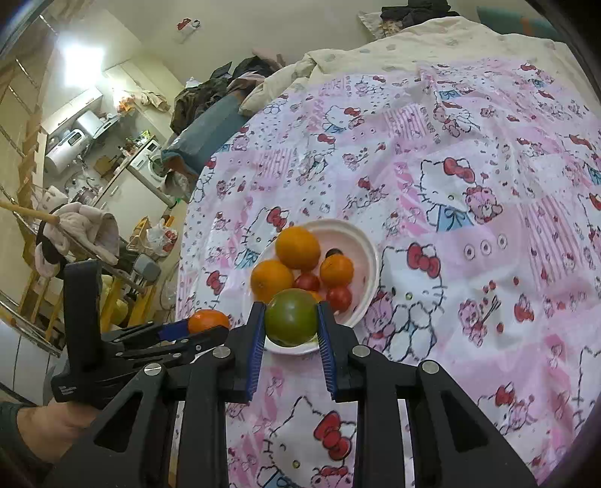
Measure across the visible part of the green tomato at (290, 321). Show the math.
Real size ~ 3.2 cm
Edge pixels: (289, 288), (291, 347)
Size in the image = sqrt((291 - 289)**2 + (347 - 288)**2) = 59 px
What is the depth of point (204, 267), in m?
0.409
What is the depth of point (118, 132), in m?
2.114
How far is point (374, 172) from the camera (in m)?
0.348
